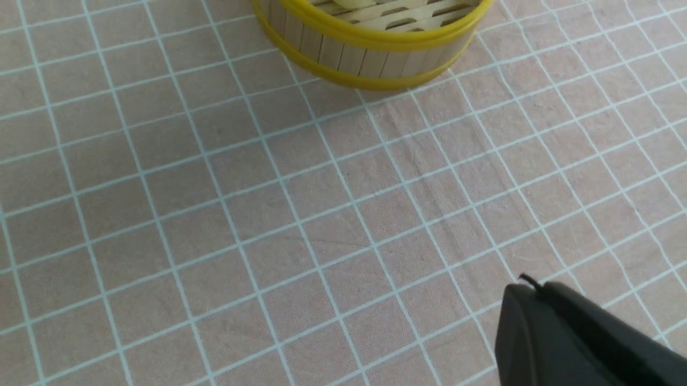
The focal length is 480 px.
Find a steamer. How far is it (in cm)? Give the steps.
Position in the image: (387, 59)
Edges: (275, 45), (468, 45)
Span in pixels = 468 − 275 = 193 px
Actual span ≈ 17.3 cm
Depth = focal length × actual span / span in pixels = 480 × 17.3 / 193 = 43.0 cm
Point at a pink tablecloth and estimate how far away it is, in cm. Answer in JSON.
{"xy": [344, 225], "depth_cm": 39.4}
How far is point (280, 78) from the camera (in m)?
0.434
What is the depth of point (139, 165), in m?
0.377
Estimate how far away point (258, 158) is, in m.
0.401
